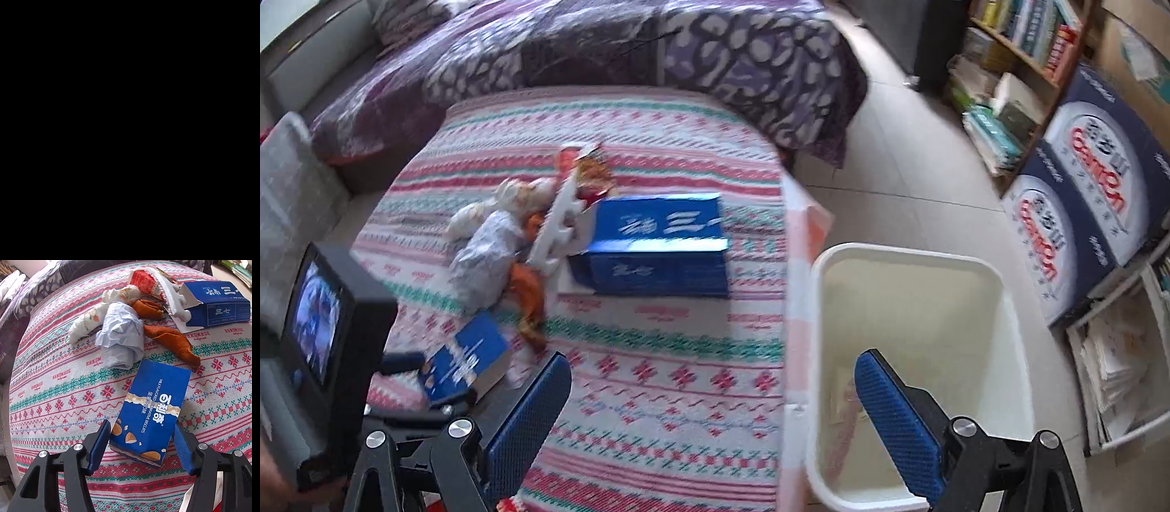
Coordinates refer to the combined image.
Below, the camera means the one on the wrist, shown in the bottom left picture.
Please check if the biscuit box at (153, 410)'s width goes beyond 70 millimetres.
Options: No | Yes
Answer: No
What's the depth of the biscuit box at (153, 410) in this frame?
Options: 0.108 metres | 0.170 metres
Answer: 0.108 metres
